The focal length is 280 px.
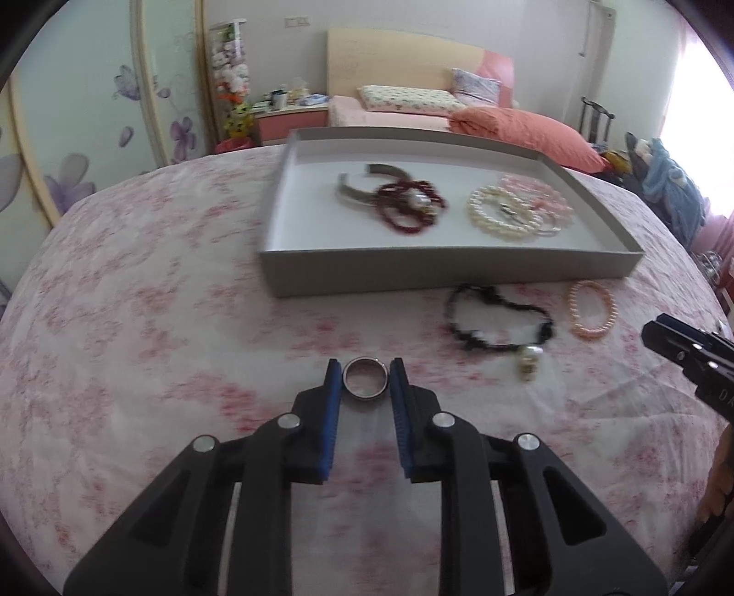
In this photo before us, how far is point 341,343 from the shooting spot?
140mm

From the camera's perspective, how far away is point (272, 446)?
0.216ft

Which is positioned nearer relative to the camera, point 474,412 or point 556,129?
point 474,412

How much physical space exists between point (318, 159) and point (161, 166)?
136.0 cm

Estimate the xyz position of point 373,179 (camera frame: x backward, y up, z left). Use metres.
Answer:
(-0.245, 0.111, -0.007)

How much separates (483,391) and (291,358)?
0.10 meters

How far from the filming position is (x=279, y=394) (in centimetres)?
12.0

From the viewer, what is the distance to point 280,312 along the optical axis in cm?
15.0

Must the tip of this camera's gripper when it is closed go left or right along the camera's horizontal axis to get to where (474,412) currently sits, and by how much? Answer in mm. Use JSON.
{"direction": "right", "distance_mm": 52}

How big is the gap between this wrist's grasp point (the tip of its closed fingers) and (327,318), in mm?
37

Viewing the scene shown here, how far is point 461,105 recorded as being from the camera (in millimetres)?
1420

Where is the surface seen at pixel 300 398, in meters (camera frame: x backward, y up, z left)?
(-0.092, -0.035, 0.023)

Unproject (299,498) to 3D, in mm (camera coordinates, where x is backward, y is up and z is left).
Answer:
(-91, -81, 27)

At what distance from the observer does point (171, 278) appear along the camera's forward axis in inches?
6.37

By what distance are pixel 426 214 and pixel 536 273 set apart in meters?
0.09

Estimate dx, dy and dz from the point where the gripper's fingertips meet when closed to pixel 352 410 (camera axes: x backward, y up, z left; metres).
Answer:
(0.012, -0.015, 0.006)

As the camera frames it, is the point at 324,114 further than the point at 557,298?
Yes

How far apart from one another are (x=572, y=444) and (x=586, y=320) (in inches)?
3.73

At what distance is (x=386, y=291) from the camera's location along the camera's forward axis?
162 mm

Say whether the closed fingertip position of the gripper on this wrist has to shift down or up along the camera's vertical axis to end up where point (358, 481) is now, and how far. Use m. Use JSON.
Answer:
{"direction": "down", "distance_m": 0.040}

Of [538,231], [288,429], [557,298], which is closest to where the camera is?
[288,429]

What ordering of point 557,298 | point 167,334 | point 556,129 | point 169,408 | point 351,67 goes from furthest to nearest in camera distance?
point 351,67 > point 556,129 > point 557,298 > point 167,334 > point 169,408

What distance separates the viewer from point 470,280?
0.16m

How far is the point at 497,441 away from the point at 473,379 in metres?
0.06

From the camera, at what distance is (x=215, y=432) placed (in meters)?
0.10

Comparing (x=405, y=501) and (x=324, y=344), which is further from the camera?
(x=324, y=344)

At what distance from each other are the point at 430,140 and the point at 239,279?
25.5 cm
